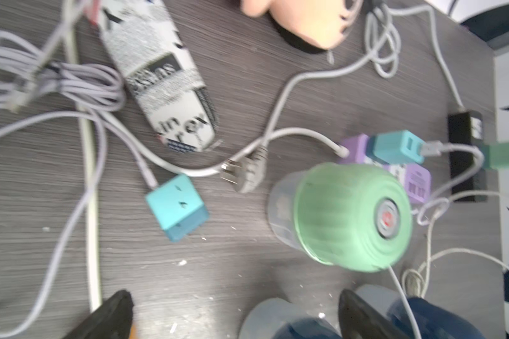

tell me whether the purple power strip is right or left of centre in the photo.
Right

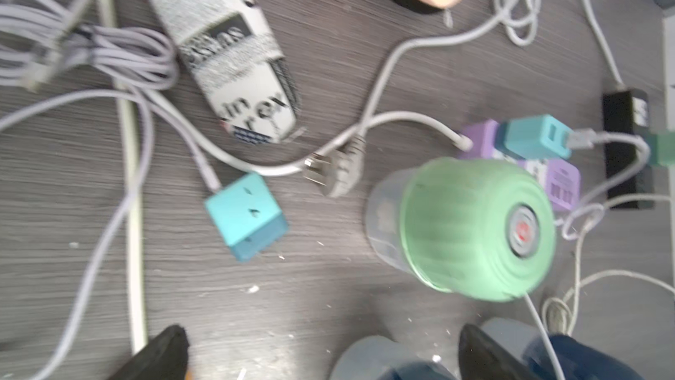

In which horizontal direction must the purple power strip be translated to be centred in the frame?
Left

